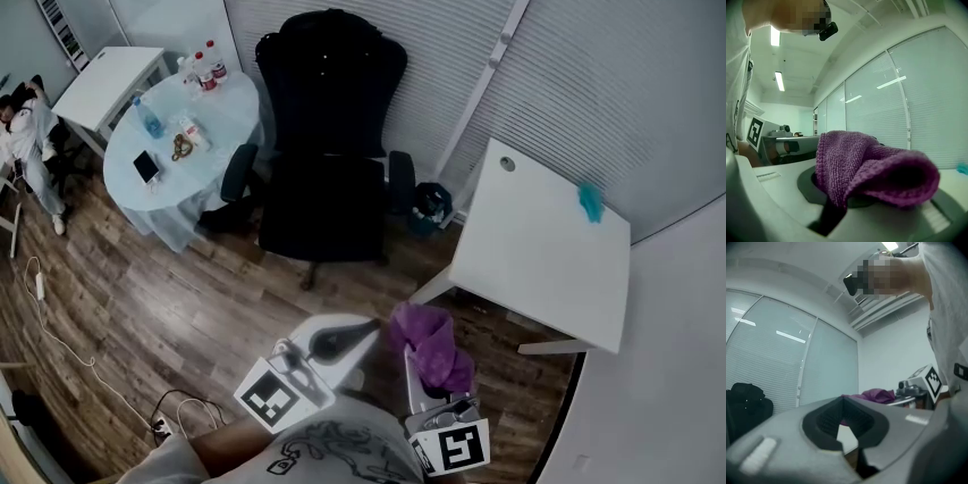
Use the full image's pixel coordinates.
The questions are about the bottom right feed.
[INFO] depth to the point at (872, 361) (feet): 5.2
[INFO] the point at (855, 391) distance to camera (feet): 4.6
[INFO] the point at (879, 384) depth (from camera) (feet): 4.3
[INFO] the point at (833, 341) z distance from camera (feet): 4.2
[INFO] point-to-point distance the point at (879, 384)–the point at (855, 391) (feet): 1.6
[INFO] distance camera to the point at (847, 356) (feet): 4.7
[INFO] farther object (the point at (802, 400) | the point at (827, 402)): point at (802, 400)
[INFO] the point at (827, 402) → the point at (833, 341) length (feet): 4.2
